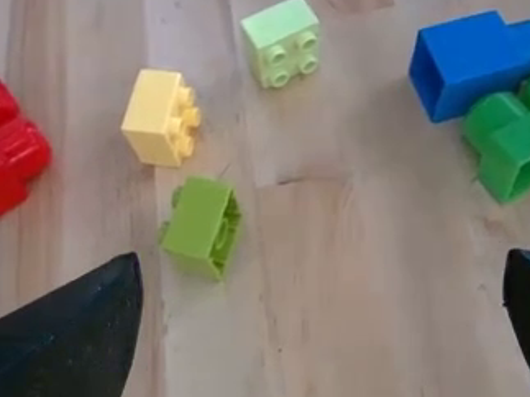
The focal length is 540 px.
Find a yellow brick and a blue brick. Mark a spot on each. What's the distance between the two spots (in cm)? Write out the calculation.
Yellow brick: pixel (163, 115), depth ≈ 22.8 cm
Blue brick: pixel (479, 54), depth ≈ 23.1 cm
Difference in the image plane ≈ 13.9 cm
Depth difference = 23.1 - 22.8 = 0.3 cm
Straight-line distance = √(difference in the image plane² + depth difference²) = √(13.9² + 0.3²) = 13.9 cm
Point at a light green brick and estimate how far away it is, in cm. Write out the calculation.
Position in the image: (283, 31)
Opposite edges: (250, 58), (319, 28)
Size in pixels = √((319 - 250)² + (58 - 28)²) = 75 px
True size ≈ 3.5 cm
Distance from the camera = focal length · true size / size in pixels = 540 · 3.5 / 75 = 25.2 cm
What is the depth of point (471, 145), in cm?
24.7
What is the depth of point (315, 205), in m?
0.240
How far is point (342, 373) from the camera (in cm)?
20.9
